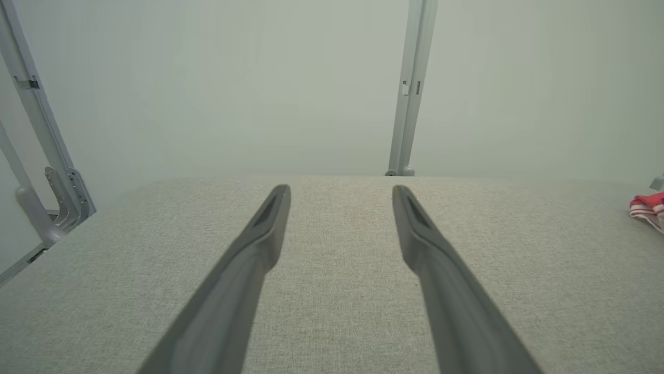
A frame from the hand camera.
measured depth of the spot at (186, 125): 72.7cm
camera depth of the spot at (406, 31): 63.4cm
Distance (the spot at (406, 31), the spot at (597, 202)): 54.2cm
depth at the spot at (408, 121): 75.1cm
the spot at (572, 270) depth from viewpoint: 27.3cm
the spot at (616, 62) depth (from camera): 68.3cm
